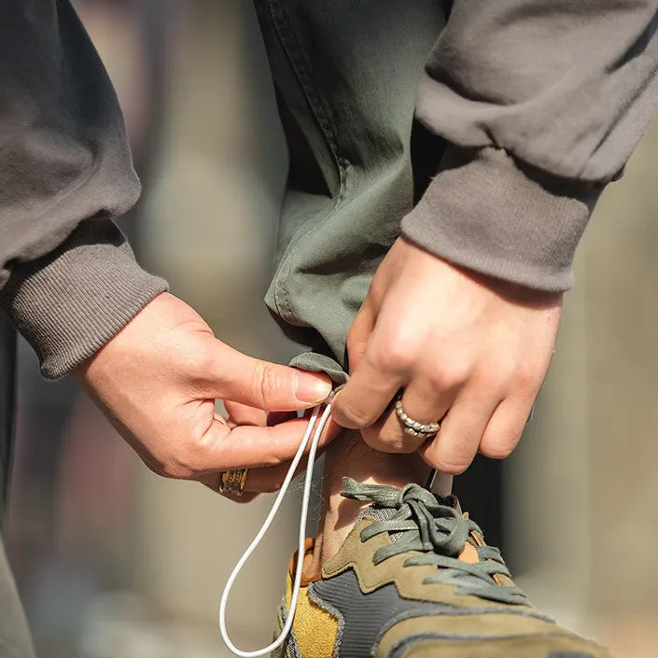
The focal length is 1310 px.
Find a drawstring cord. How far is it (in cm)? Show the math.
Pixel: (315, 441)
Opposite edges: (242, 656), (333, 393)
Apparent size = sqrt((333 - 242)**2 + (656 - 393)**2) = 278 px
True size ~ 14.4 cm
Depth = focal length * true size / apparent size = 1310 * 14.4 / 278 = 67.9 cm
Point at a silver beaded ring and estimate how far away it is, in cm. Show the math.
Pixel: (414, 424)
Opposite edges: (395, 407), (432, 436)
Apparent size = sqrt((432 - 395)**2 + (436 - 407)**2) = 47 px
True size ~ 2.3 cm
Depth = focal length * true size / apparent size = 1310 * 2.3 / 47 = 64.1 cm
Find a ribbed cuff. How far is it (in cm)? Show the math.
Pixel: (503, 218)
Opposite edges: (421, 200), (580, 235)
Apparent size = sqrt((580 - 421)**2 + (235 - 200)**2) = 163 px
True size ~ 7.4 cm
Depth = focal length * true size / apparent size = 1310 * 7.4 / 163 = 59.5 cm
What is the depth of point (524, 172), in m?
0.594
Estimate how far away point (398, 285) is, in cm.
60.5
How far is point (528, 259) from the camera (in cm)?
59.5
